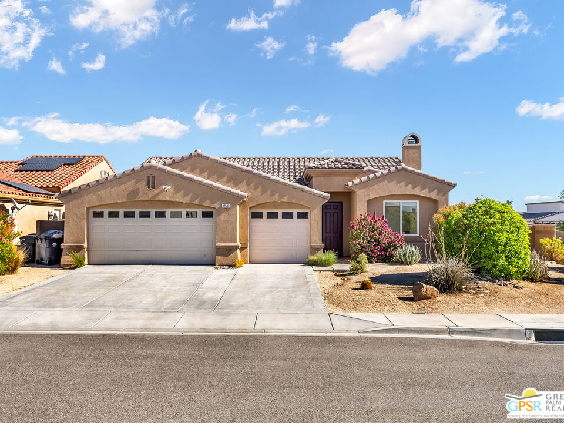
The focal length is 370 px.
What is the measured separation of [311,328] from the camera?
7394mm

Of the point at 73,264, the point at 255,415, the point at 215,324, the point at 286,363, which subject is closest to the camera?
the point at 255,415

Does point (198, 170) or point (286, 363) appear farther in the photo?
point (198, 170)

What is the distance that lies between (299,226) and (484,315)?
330 inches

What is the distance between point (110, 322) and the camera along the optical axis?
25.2 feet

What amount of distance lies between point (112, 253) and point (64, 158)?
14.8m

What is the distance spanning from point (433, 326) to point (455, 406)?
9.86 feet

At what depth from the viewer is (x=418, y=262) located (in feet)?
49.1

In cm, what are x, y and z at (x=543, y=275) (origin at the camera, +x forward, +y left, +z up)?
(1146, -806, -197)

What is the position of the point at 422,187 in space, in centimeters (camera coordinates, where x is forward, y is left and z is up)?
(1701, -644, 112)

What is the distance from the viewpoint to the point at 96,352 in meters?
6.02

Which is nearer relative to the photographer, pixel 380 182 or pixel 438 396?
pixel 438 396

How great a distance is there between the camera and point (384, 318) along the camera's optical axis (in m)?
7.86

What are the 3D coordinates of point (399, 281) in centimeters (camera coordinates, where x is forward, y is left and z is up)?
(1125, -356, -214)

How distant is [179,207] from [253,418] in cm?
1152

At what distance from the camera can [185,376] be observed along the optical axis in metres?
5.12

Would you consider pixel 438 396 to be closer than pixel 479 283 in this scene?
Yes

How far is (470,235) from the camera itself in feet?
35.3

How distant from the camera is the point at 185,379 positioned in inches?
197

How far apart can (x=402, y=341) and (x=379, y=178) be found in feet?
36.7

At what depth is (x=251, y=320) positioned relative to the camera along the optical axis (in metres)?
7.84

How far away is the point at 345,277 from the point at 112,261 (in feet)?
30.0

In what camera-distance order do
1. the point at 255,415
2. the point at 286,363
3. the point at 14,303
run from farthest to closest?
the point at 14,303
the point at 286,363
the point at 255,415
